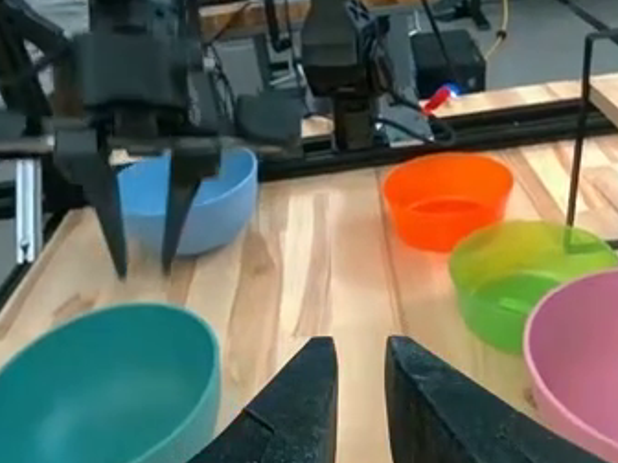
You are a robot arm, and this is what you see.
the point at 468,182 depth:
59 cm
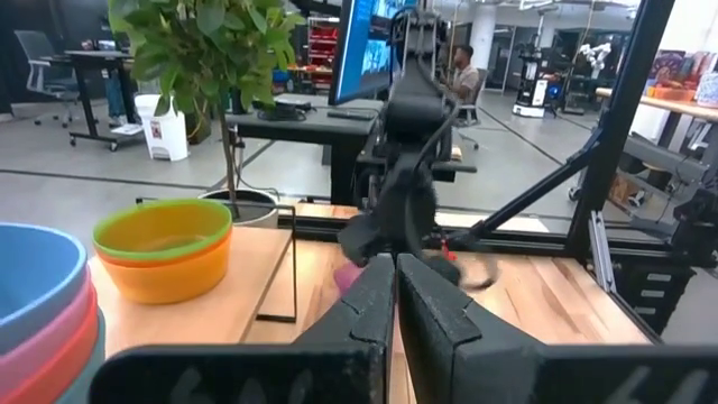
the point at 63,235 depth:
21 cm
